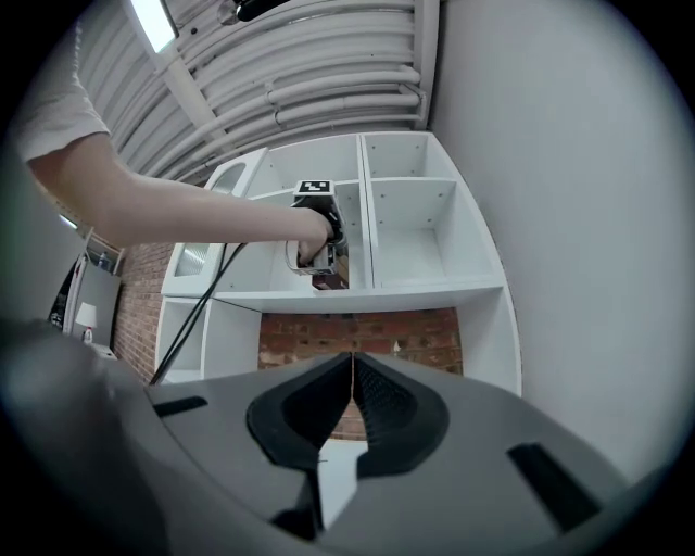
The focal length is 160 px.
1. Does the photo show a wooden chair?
No
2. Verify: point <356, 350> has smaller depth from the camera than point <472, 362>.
No
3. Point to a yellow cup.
No yellow cup in view, so I can't say.
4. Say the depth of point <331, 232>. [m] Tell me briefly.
Estimated at 0.287 m.
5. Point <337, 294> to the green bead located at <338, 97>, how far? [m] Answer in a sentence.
I don't see any green bead in this image.
